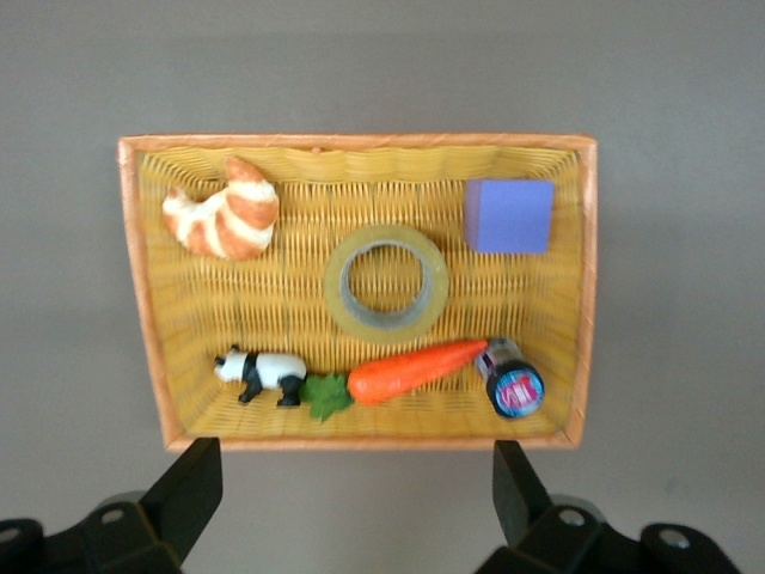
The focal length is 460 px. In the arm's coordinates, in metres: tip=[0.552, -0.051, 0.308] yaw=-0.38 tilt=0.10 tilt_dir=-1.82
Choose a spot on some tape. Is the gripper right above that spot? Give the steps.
Tape: at (356, 319)
Spot straight below the gripper: (371, 297)
Gap right in the picture ≈ -0.014 m
Gap up in the picture ≈ -0.011 m
Picture right, in the arm's axes = (cos(yaw), sin(yaw)) = (cos(-0.38), sin(-0.38)) = (0.929, -0.371)
Picture up, in the arm's axes = (-sin(yaw), cos(yaw)) = (0.371, 0.929)
Move = gap right × picture right + gap up × picture up = -0.014 × (0.929, -0.371) + (-0.011) × (0.371, 0.929) = (-0.017, -0.005) m
Goal = tip + move = (0.552, -0.051) + (-0.017, -0.005) = (0.535, -0.056) m
Length of the move = √((-0.017)² + (-0.005)²) = 0.018 m
Lined up (within 0.02 m)? 0.018 < 0.02, so yes
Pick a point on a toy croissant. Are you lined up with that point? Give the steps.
Toy croissant: at (230, 226)
Spot straight below the gripper: (371, 297)
Gap right in the picture ≈ -0.120 m
Gap up in the picture ≈ 0.076 m
Picture right, in the arm's axes = (cos(yaw), sin(yaw)) = (cos(-0.38), sin(-0.38)) = (0.929, -0.371)
Picture up, in the arm's axes = (-sin(yaw), cos(yaw)) = (0.371, 0.929)
Move = gap right × picture right + gap up × picture up = -0.120 × (0.929, -0.371) + 0.076 × (0.371, 0.929) = (-0.083, 0.115) m
Goal = tip + move = (0.552, -0.051) + (-0.083, 0.115) = (0.469, 0.064) m
Length of the move = √((-0.083)² + 0.115²) = 0.142 m
Lined up (within 0.02 m)? 0.142 ≥ 0.02, so no
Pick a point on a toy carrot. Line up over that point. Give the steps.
Toy carrot: at (375, 382)
Spot straight below the gripper: (371, 297)
Gap right in the picture ≈ 0.002 m
Gap up in the picture ≈ -0.079 m
Picture right, in the arm's axes = (cos(yaw), sin(yaw)) = (cos(-0.38), sin(-0.38)) = (0.929, -0.371)
Picture up, in the arm's axes = (-sin(yaw), cos(yaw)) = (0.371, 0.929)
Move = gap right × picture right + gap up × picture up = 0.002 × (0.929, -0.371) + (-0.079) × (0.371, 0.929) = (-0.027, -0.074) m
Goal = tip + move = (0.552, -0.051) + (-0.027, -0.074) = (0.525, -0.125) m
Length of the move = √((-0.027)² + (-0.074)²) = 0.079 m
Lined up before the move (within 0.02 m)? 0.079 ≥ 0.02, so no
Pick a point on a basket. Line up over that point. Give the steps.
Basket: at (341, 184)
Spot straight below the gripper: (371, 297)
Gap right in the picture ≈ -0.026 m
Gap up in the picture ≈ 0.111 m
Picture right, in the arm's axes = (cos(yaw), sin(yaw)) = (cos(-0.38), sin(-0.38)) = (0.929, -0.371)
Picture up, in the arm's axes = (-sin(yaw), cos(yaw)) = (0.371, 0.929)
Move = gap right × picture right + gap up × picture up = -0.026 × (0.929, -0.371) + 0.111 × (0.371, 0.929) = (0.017, 0.113) m
Goal = tip + move = (0.552, -0.051) + (0.017, 0.113) = (0.569, 0.062) m
Length of the move = √(0.017² + 0.113²) = 0.114 m
Lined up before the move (within 0.02 m)? 0.114 ≥ 0.02, so no
